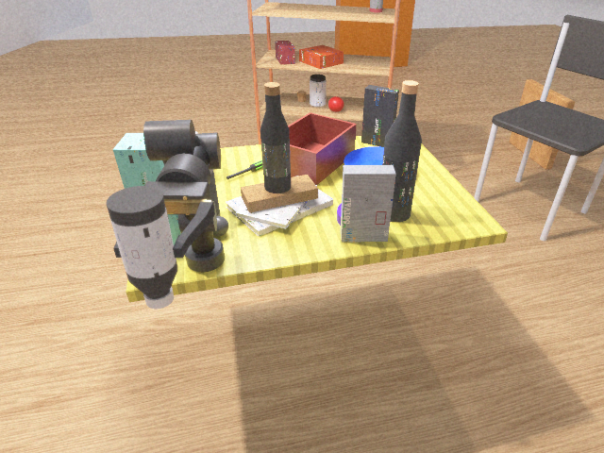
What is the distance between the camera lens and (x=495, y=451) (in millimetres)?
1192

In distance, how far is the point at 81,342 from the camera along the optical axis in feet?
5.105

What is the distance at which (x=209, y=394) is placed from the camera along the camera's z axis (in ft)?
4.505

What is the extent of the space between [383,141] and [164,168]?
0.825 meters

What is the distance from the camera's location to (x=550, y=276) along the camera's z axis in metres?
1.753

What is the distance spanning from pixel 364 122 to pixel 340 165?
0.570ft

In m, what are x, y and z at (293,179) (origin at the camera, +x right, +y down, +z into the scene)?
(-0.020, -0.109, 1.030)

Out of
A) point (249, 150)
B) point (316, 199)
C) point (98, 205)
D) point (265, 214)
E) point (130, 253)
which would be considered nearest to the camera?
point (130, 253)

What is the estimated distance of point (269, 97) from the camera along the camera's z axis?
2.861ft

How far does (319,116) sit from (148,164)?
23.10 inches

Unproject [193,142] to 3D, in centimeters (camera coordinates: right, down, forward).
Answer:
(-15.3, -11.9, 64.3)

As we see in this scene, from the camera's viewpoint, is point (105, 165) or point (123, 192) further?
point (105, 165)

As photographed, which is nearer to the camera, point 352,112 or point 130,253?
point 130,253

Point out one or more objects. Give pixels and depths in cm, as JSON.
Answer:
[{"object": "box", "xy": [271, 200], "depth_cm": 97.2}, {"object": "bottle", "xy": [275, 142], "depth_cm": 91.0}]

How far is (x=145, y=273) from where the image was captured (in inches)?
18.12

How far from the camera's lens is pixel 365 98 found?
4.036 feet

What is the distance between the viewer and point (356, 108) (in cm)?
212.6

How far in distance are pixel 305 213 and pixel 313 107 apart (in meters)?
1.264
